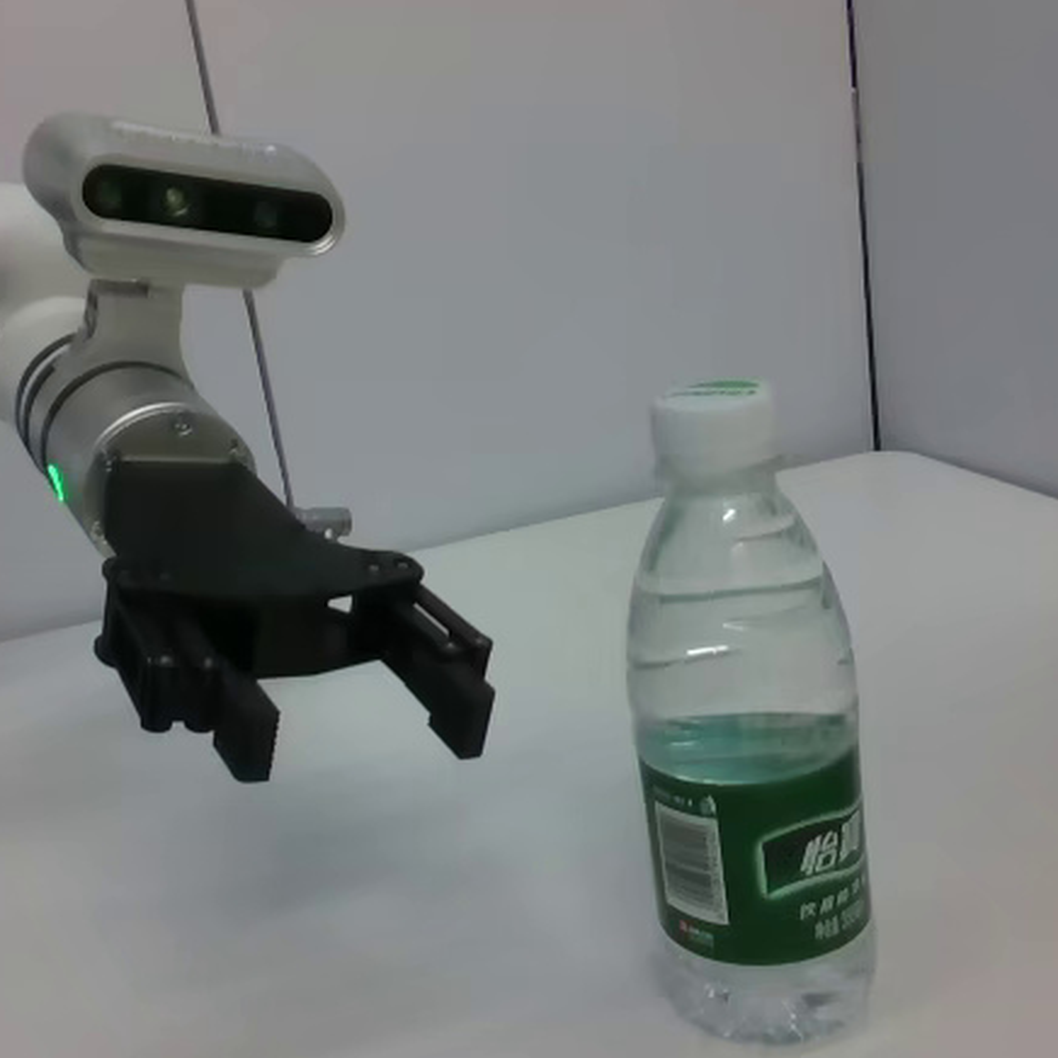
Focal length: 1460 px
Operator: Width of the bottle greater than 0.04 m? Yes or no?
Robot: yes
Operator: How long do you think the bottle is? I need it in metres. Answer in a sentence.
Robot: Tip to tip, the bottle measures about 0.180 m.
